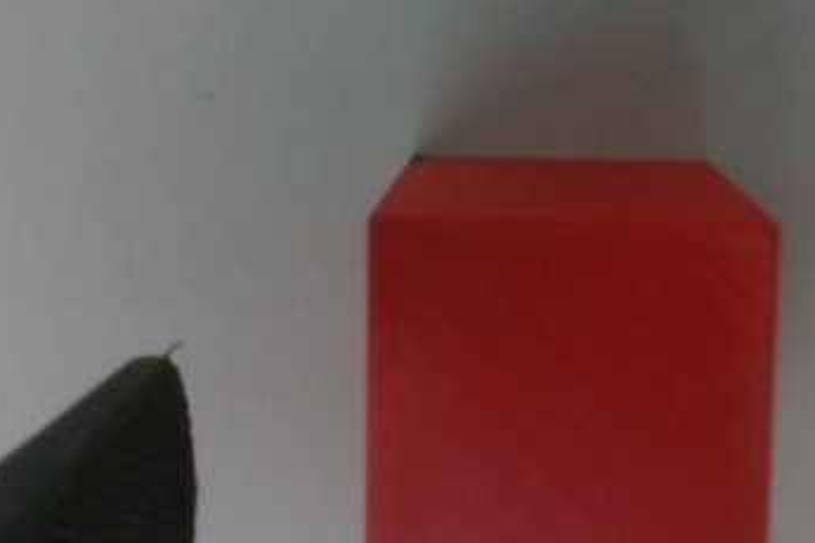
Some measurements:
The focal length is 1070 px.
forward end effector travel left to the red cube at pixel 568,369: 1.4 cm
